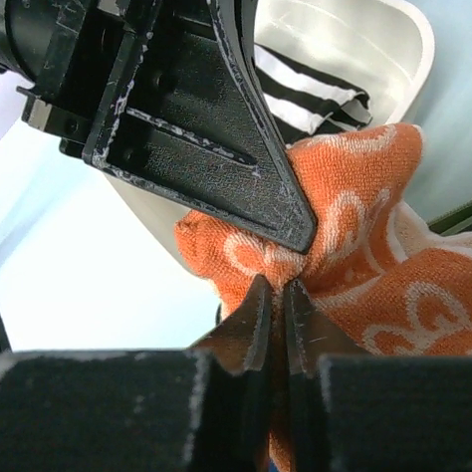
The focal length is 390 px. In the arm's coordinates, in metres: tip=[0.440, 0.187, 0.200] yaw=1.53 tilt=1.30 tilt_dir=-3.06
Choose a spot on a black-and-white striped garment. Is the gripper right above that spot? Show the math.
Black-and-white striped garment: at (312, 102)
Going straight down, the gripper lands at: (276, 277)
Error right in the picture ≈ -0.030 m, ignoring height (the point only appears right of the landing spot because of the viewpoint)
Error up in the picture ≈ 0.207 m
Picture right, in the arm's axes = (cos(yaw), sin(yaw)) = (cos(1.53), sin(1.53)) = (0.041, 0.999)
Picture up, in the arm's axes = (-sin(yaw), cos(yaw)) = (-0.999, 0.041)
Move = error right × picture right + error up × picture up = -0.030 × (0.041, 0.999) + 0.207 × (-0.999, 0.041) = (-0.208, -0.021) m
New position = tip + move = (0.440, 0.187) + (-0.208, -0.021) = (0.232, 0.166) m
Length of the move = √((-0.208)² + (-0.021)²) = 0.209 m
Lined up (within 0.02 m)? 0.209 ≥ 0.02, so no
